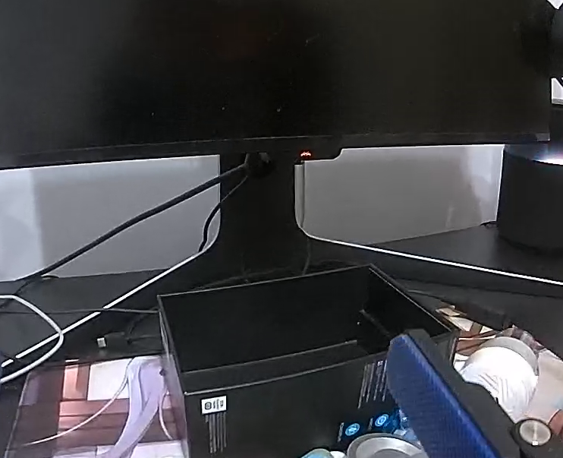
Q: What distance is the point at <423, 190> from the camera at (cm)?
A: 82.1
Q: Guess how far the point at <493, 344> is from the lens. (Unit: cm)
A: 29.1
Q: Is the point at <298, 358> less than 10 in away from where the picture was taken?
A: Nope.
